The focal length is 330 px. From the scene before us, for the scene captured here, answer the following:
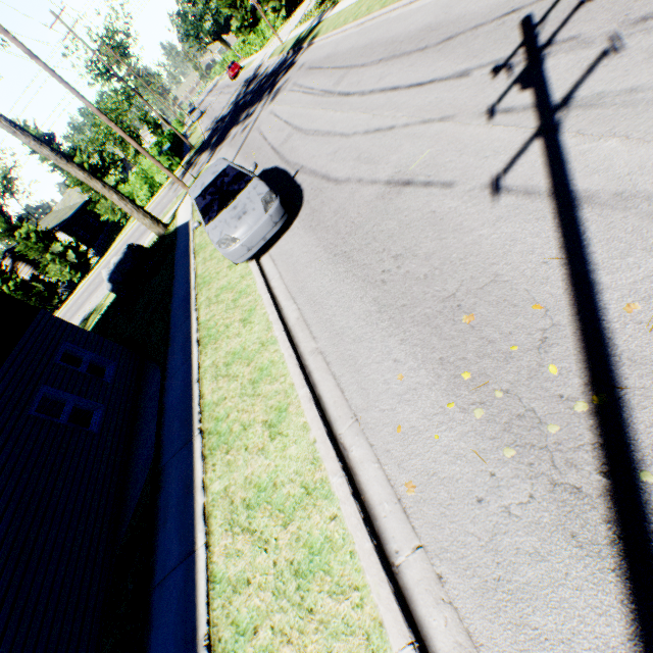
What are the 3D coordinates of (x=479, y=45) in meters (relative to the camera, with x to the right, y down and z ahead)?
(2.96, -5.45, 6.33)

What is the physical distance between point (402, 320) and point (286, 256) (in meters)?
3.77

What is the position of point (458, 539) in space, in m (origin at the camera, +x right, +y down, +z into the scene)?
(1.03, 1.65, 2.54)

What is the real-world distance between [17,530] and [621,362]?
9732 mm

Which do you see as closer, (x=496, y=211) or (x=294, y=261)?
(x=496, y=211)

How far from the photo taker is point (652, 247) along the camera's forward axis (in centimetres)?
270

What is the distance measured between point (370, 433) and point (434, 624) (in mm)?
1558

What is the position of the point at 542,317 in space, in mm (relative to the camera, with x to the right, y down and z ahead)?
(1965, -79, 2973)

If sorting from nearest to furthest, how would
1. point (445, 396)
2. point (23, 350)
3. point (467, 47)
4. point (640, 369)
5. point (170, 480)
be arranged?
1. point (640, 369)
2. point (445, 396)
3. point (170, 480)
4. point (467, 47)
5. point (23, 350)

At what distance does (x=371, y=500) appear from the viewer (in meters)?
3.13

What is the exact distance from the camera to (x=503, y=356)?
3.02 meters

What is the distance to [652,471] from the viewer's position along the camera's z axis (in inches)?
81.4

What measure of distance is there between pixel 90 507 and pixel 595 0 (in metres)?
13.2

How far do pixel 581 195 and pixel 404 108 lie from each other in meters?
5.01

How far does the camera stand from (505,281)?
3.40 m

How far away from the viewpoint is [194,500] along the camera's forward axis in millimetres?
4625

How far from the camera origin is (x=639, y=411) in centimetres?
225

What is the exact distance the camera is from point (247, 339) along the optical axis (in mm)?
6000

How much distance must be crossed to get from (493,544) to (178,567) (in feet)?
12.7

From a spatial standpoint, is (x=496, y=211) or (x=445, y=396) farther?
(x=496, y=211)

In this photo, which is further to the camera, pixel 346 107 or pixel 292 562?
pixel 346 107

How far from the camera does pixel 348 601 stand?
2699 mm

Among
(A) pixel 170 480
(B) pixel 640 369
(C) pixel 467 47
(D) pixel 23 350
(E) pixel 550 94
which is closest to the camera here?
(B) pixel 640 369
